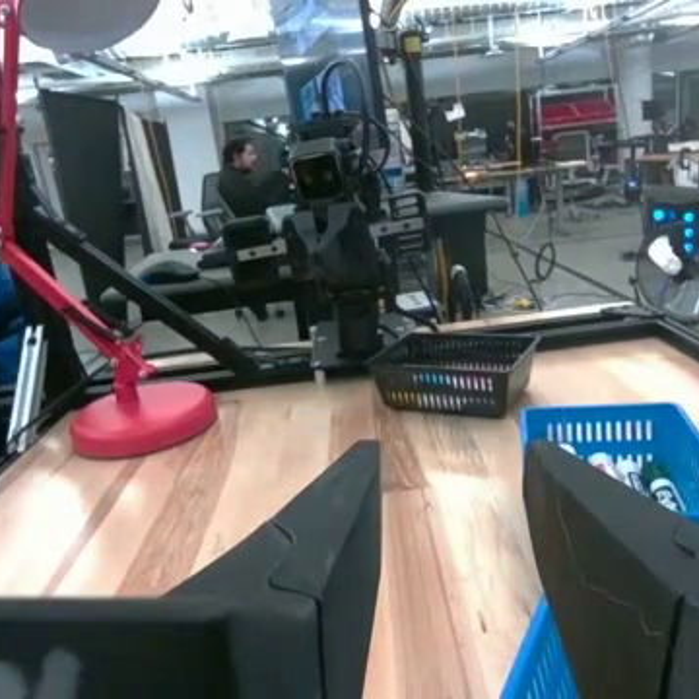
### Estimate how far the green marker at 655,476 sits to the left or right of the gripper tips.
A. 0.171m to the left B. 0.171m to the right
B

### gripper cam: up or down to line up with the green marker at 655,476?
A. up B. down
B

### After a 0.4m push forward along its pointing axis, is the end effector still shy of the green marker at 655,476?
A. No B. Yes
A

